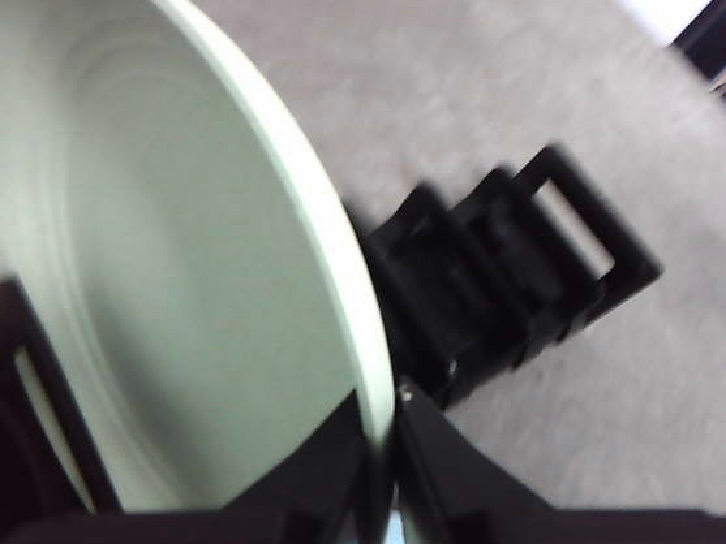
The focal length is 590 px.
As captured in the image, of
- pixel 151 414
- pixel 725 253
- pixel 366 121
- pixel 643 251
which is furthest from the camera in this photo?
pixel 725 253

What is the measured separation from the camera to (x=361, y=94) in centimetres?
48.8

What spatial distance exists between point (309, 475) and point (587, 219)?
0.356m

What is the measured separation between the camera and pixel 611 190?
0.567 metres

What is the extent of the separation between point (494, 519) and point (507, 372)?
13.51 inches

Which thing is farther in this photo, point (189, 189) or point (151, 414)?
point (151, 414)

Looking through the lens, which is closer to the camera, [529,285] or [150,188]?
[150,188]

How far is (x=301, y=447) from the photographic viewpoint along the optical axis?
9.8cm

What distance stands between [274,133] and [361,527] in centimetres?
7.0

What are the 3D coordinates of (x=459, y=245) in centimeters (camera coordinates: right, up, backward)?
(5.3, 1.5, -32.3)

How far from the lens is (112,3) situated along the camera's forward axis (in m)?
0.145

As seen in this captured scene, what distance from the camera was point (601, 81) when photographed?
0.691 m

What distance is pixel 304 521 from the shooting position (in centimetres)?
6.5

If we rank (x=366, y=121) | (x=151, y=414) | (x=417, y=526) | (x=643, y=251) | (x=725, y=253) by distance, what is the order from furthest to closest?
(x=725, y=253)
(x=366, y=121)
(x=643, y=251)
(x=151, y=414)
(x=417, y=526)

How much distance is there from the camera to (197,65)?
0.136 metres

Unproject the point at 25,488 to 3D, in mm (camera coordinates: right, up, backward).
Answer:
(-128, -82, -229)

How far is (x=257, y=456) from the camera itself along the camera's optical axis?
17.0 cm

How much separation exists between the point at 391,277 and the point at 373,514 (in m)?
0.180

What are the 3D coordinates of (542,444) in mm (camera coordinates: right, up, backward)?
(112, -108, -364)

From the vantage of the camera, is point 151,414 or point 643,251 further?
point 643,251

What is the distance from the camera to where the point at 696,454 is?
0.412 metres

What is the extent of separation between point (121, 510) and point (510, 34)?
0.626 m

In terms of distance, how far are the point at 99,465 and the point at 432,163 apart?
34.6cm
